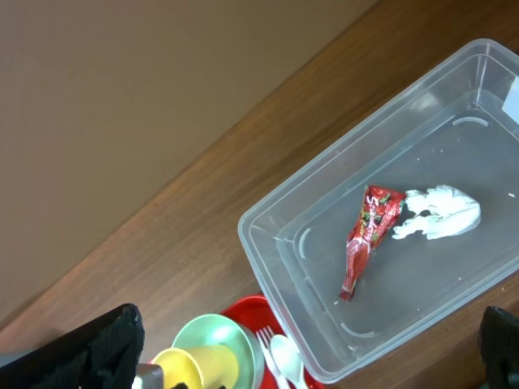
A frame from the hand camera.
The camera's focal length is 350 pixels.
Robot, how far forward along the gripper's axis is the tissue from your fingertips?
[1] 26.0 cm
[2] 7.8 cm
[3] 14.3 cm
[1] 26.0 cm
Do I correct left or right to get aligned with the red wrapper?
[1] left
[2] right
[2] right
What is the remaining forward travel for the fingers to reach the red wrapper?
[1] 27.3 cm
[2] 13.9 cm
[1] 27.3 cm
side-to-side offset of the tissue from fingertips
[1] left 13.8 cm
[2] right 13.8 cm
[2] right 13.8 cm
